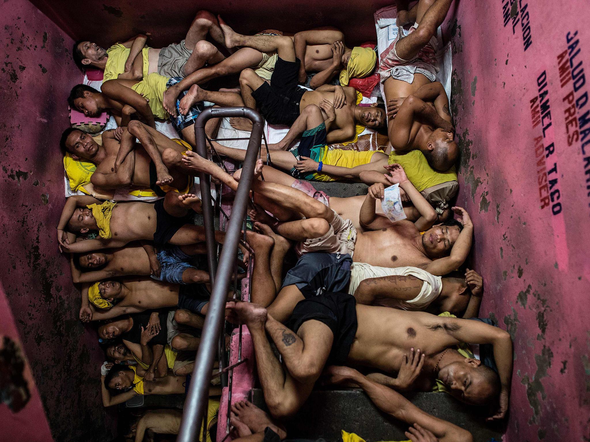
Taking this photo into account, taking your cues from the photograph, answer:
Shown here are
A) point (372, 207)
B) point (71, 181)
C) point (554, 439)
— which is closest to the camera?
point (554, 439)

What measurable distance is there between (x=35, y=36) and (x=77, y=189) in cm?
158

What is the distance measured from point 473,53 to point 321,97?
1532 millimetres

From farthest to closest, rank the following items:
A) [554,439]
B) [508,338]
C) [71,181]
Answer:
1. [71,181]
2. [508,338]
3. [554,439]

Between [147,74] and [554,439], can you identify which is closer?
[554,439]

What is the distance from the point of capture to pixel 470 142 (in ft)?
10.5

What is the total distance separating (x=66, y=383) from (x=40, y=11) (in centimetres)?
383

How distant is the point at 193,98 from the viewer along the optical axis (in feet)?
12.7

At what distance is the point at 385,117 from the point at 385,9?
1185mm

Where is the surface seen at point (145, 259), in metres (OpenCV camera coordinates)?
(-1.58, 0.41, 3.91)

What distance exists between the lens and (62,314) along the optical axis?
12.3 feet

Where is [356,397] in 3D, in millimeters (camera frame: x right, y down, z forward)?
(417, 1200, 2500)

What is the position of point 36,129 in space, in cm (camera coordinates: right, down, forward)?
(-255, -90, 365)

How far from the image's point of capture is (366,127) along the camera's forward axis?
4223 mm

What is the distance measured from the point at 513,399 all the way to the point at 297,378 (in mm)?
1476

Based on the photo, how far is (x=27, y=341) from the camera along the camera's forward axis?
3.31 m

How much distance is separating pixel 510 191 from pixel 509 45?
104cm

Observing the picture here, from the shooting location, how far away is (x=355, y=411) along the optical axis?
2490 millimetres

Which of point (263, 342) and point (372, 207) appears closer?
point (263, 342)

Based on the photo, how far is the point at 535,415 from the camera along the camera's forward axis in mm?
2203

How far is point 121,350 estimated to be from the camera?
4.21m

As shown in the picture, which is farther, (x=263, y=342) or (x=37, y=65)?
(x=37, y=65)

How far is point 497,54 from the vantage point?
2.79 meters
